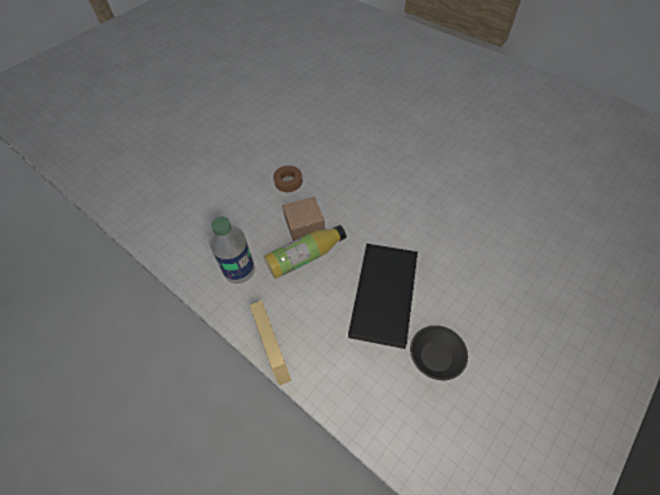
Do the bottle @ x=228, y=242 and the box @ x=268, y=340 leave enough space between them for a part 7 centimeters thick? Yes.
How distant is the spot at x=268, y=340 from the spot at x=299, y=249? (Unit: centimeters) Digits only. 20
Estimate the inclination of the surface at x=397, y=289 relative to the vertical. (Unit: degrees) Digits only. 90
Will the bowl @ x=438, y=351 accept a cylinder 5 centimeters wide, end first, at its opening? Yes.
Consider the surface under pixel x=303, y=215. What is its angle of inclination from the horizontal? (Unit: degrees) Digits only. 0
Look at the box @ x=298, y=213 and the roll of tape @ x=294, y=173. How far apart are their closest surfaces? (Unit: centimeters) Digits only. 6
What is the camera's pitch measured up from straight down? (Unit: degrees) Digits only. 34
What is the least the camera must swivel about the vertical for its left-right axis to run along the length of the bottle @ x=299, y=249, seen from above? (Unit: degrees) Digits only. 30
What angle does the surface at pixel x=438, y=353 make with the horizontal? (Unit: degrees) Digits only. 0
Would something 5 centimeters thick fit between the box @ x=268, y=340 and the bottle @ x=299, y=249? Yes.
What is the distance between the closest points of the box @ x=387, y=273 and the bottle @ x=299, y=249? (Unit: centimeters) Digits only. 4
